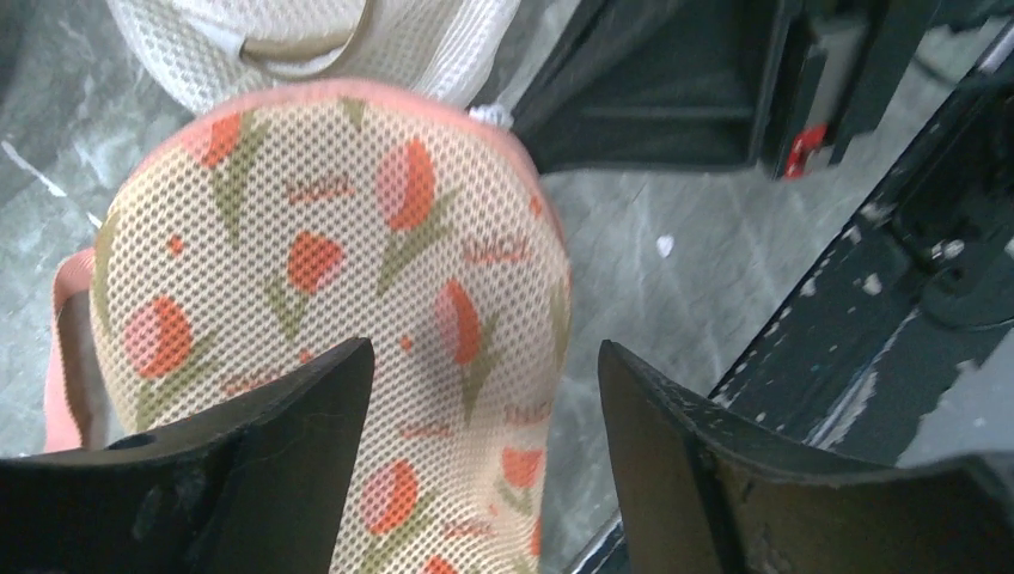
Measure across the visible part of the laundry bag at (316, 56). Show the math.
Physical span ~ 14.3 cm
Opposite edges: (138, 56), (493, 56)
Span in the image = 493 - 138 = 355 px
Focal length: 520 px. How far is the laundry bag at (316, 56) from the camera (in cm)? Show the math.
Depth = focal length * physical span / span in the image = 520 * 14.3 / 355 = 20.9 cm
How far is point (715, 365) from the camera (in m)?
0.274
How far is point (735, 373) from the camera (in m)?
0.276
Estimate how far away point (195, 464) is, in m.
0.065
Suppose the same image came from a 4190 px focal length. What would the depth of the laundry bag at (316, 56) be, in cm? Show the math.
Depth = focal length * physical span / span in the image = 4190 * 14.3 / 355 = 168.8 cm
